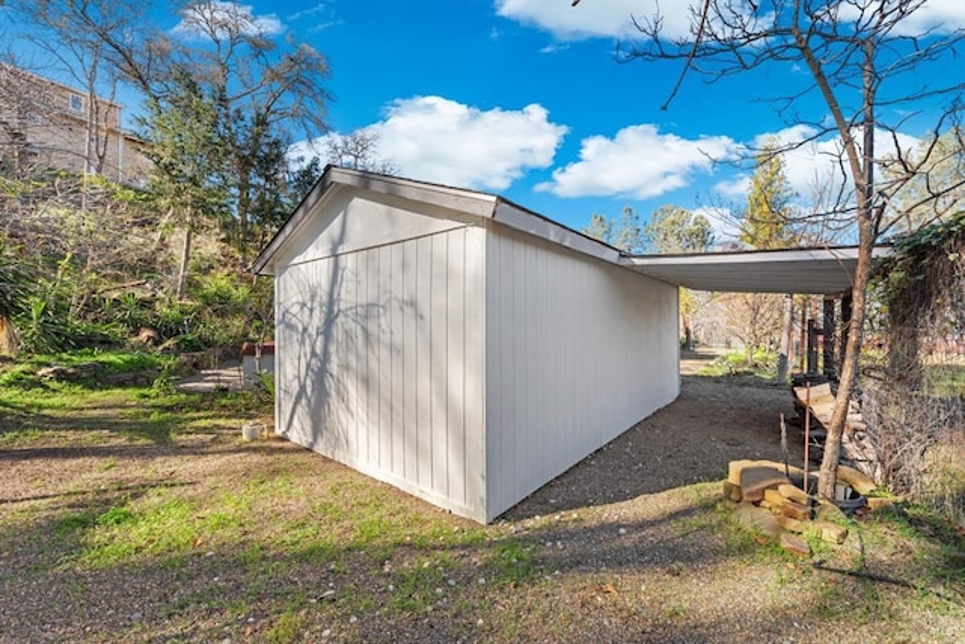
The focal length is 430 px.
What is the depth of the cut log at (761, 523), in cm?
322.9
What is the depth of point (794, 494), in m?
3.26
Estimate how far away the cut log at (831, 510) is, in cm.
321.1
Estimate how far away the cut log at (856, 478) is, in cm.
370.2
